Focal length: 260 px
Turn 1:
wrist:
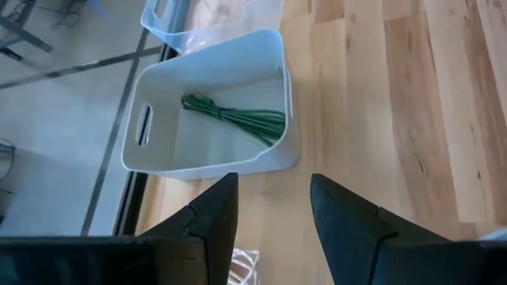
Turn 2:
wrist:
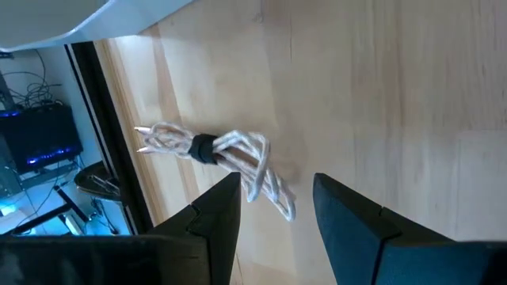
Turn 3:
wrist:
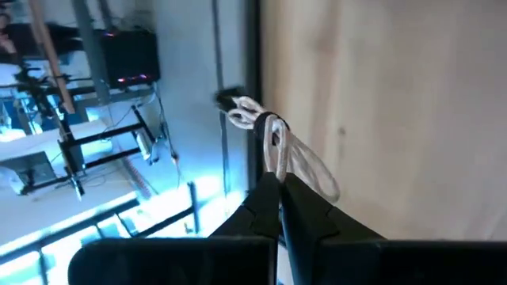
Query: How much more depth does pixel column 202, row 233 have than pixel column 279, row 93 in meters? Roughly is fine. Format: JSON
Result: {"value_m": 2.74}
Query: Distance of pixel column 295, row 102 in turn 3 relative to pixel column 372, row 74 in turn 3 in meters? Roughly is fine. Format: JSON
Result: {"value_m": 0.10}
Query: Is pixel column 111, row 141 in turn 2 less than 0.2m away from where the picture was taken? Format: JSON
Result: {"value": false}
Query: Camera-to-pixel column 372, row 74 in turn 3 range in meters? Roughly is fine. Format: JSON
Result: {"value_m": 0.23}
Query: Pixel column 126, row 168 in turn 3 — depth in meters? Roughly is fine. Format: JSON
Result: {"value_m": 3.62}
